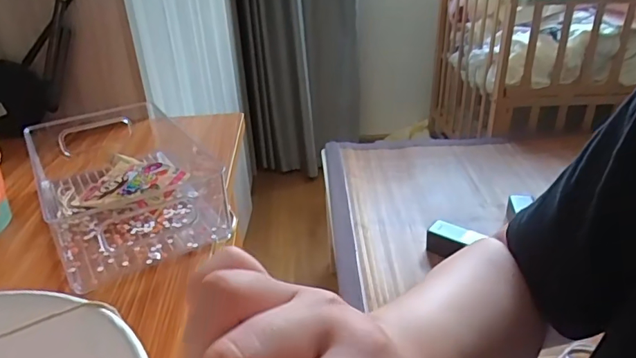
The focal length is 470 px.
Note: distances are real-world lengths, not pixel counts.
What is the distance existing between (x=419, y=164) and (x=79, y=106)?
894mm

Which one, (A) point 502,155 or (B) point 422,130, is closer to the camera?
(A) point 502,155

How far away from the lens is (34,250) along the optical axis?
0.46 m

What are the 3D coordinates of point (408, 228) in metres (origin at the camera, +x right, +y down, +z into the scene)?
(0.208, 0.112, 1.085)

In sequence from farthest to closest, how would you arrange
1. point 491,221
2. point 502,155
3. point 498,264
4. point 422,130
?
point 422,130 → point 502,155 → point 491,221 → point 498,264

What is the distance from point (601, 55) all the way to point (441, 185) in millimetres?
741

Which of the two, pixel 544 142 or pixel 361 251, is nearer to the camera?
pixel 361 251

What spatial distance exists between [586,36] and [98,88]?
1.41 m

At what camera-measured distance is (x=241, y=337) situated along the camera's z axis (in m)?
0.14

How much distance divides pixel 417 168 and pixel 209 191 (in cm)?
87.9

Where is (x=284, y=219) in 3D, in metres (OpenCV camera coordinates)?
(-0.129, 0.159, 1.859)

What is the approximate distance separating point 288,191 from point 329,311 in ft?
5.83

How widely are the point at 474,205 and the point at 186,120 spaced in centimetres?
73.8

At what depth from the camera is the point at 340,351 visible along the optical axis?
0.15 m

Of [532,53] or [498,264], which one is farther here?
[532,53]

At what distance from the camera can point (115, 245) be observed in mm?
463

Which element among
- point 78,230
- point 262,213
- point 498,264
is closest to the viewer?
point 498,264

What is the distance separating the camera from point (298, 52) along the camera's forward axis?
5.768 ft

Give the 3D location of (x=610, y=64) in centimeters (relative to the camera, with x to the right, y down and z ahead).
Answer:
(93.9, -36.9, 148.6)

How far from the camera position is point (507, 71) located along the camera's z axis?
1488 millimetres

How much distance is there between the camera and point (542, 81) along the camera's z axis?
4.946ft

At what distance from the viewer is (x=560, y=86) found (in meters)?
1.48

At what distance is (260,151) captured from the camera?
2.01 m
